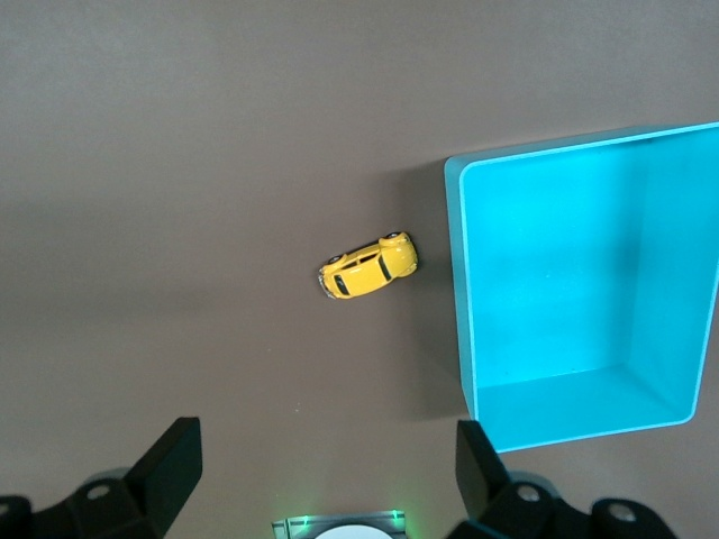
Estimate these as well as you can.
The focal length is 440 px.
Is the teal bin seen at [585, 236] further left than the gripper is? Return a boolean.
false
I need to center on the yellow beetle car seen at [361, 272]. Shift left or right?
The answer is right.
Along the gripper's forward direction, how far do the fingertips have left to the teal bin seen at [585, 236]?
33.9 cm or so.
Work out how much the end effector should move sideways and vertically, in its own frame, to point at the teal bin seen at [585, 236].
Shift 27.0 cm to the right and 6.1 cm up.
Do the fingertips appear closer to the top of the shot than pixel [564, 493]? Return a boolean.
True.
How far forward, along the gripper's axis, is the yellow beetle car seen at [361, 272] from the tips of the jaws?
Estimated 30.3 cm.
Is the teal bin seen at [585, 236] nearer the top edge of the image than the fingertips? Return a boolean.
True.
